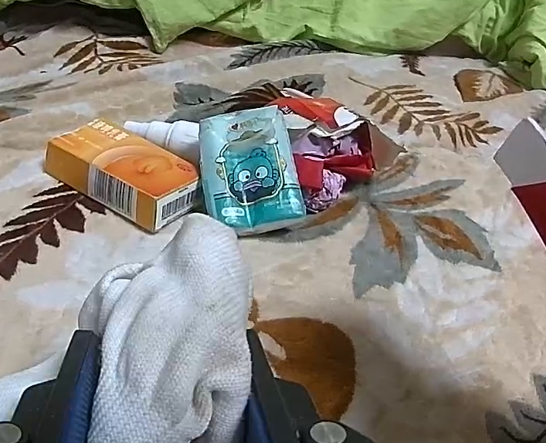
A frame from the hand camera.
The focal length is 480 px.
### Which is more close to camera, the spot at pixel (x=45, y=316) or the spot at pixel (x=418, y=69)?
The spot at pixel (x=45, y=316)

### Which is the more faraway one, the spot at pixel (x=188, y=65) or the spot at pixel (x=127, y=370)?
The spot at pixel (x=188, y=65)

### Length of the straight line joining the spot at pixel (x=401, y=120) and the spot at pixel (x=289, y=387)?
38.5 cm

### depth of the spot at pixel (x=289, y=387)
9.8 cm

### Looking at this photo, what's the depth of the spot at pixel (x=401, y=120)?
43.9 cm

